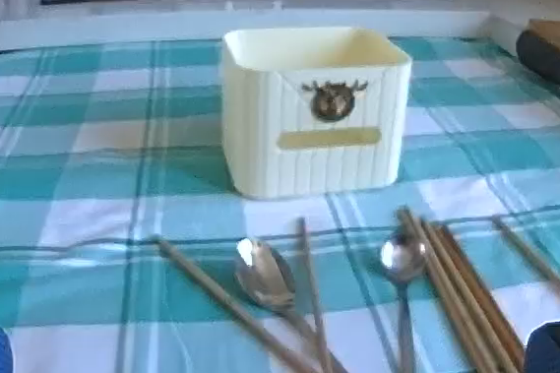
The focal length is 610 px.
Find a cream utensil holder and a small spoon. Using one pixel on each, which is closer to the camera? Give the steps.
Cream utensil holder: at (312, 102), depth: about 51.6 cm
Small spoon: at (400, 254), depth: about 45.4 cm
Depths: 45.4 < 51.6
Closer to the camera: small spoon
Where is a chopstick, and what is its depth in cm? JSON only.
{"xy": [526, 249], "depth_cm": 48.1}
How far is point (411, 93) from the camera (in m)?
0.80
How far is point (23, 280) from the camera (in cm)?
43.6
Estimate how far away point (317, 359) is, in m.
0.38
